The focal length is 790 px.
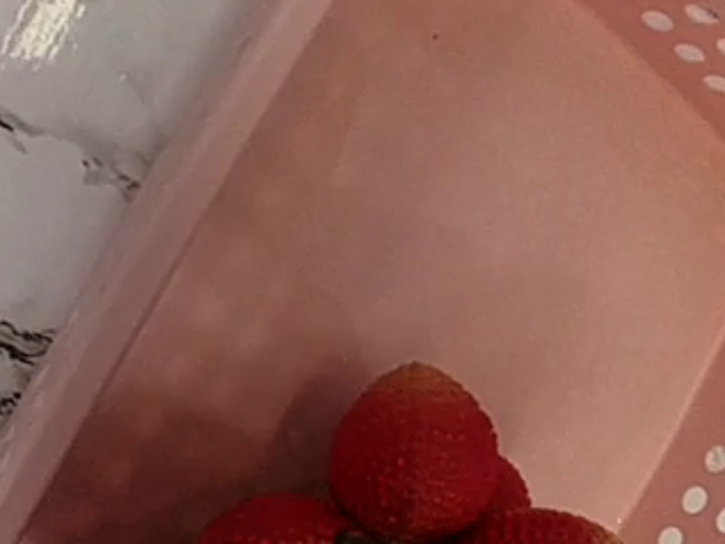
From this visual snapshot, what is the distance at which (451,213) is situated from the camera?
200 mm

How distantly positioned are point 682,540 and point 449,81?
0.161m

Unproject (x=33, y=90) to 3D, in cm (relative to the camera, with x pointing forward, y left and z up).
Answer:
(15.6, 7.1, 3.8)

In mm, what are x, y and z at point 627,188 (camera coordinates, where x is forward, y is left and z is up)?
(223, -78, 23)

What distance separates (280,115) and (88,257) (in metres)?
0.054

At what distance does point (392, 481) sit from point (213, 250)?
0.065 m

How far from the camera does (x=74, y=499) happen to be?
0.578 ft

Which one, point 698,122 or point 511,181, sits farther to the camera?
point 698,122

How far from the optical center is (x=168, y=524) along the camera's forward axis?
0.613 ft

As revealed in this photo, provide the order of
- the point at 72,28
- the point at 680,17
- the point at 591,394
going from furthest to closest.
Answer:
the point at 591,394 > the point at 680,17 > the point at 72,28

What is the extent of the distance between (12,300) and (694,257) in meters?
0.199

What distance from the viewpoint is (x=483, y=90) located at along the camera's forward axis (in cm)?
19.7

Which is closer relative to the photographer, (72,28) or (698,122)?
(72,28)

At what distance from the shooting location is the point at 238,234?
17.9cm

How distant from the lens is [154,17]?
164 millimetres

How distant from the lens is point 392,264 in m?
0.196

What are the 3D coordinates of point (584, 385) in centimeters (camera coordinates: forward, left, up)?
(23.0, -6.7, -3.5)

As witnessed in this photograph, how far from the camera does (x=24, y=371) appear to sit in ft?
0.550

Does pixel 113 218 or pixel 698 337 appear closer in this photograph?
pixel 113 218

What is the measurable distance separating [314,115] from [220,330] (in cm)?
5.5

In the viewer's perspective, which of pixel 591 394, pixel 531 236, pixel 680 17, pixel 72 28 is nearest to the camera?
pixel 72 28

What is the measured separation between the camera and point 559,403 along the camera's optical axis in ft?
0.748
